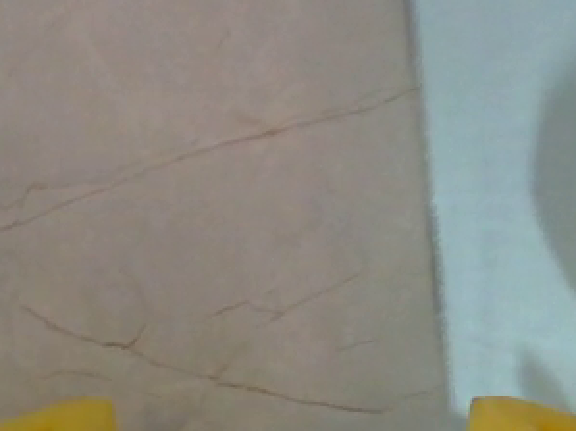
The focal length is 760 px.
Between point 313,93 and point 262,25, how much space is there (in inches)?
0.55

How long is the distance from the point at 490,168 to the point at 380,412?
45 mm

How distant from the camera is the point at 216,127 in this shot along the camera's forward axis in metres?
0.118

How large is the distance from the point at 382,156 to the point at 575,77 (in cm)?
3.7

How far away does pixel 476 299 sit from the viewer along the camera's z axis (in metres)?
0.128

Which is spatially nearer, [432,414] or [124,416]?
[124,416]

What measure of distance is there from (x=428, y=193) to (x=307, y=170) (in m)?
0.024

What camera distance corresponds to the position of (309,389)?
12.5 cm

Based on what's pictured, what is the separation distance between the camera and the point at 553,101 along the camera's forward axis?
107 millimetres

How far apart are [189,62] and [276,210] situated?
0.027 metres

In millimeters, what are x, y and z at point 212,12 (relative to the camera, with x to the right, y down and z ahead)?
(-12, -32, 118)

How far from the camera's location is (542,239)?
11.3 cm

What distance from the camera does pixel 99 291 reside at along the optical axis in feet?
0.364

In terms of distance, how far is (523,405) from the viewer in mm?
88

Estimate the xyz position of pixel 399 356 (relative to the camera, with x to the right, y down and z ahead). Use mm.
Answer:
(19, 24, 132)

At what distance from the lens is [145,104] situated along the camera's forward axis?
0.113 meters

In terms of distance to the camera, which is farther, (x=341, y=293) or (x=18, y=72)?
(x=341, y=293)

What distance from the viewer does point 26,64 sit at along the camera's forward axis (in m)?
0.106

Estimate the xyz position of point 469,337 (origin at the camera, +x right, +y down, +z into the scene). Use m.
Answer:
(0.031, 0.021, 0.131)
